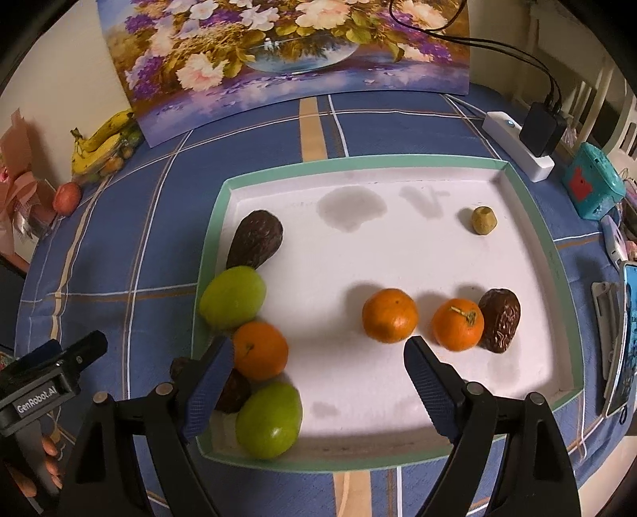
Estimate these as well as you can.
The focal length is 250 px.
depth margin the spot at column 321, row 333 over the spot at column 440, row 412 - 10.0 cm
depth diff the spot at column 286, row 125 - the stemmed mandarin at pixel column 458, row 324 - 14.6 cm
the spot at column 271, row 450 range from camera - 11.4 cm
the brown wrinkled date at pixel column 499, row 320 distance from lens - 12.5 cm
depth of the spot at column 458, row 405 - 6.0 cm
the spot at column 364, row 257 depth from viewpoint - 18.7 cm
